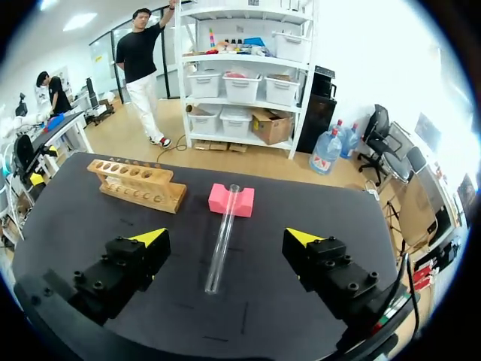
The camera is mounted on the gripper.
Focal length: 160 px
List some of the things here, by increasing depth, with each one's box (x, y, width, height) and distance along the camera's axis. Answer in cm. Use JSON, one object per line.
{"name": "glass test tube", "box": [205, 184, 35, 110], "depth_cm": 21.4}
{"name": "pink foam block", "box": [208, 184, 47, 33], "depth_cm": 28.6}
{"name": "wooden test tube rack", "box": [87, 159, 99, 55], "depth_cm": 32.0}
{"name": "white metal shelf", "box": [182, 54, 127, 16], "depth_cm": 105.6}
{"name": "white storage bin", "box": [222, 74, 40, 30], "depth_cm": 114.9}
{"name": "white storage bin", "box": [265, 77, 35, 29], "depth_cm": 115.9}
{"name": "white storage bin", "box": [188, 71, 33, 27], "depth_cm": 122.1}
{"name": "white metal shelf", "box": [186, 90, 115, 23], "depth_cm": 125.2}
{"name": "large plastic water bottle", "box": [310, 129, 32, 45], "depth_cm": 126.0}
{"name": "black mini fridge", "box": [297, 66, 40, 87], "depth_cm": 126.5}
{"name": "cardboard box", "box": [253, 108, 40, 37], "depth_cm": 138.4}
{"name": "large plastic water bottle", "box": [328, 119, 20, 24], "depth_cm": 144.7}
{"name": "white storage bin", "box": [220, 106, 33, 32], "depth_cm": 145.4}
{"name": "large plastic water bottle", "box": [340, 123, 21, 36], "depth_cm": 148.0}
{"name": "white storage bin", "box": [188, 105, 34, 30], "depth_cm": 156.0}
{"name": "white metal shelf", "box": [190, 130, 102, 20], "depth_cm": 157.6}

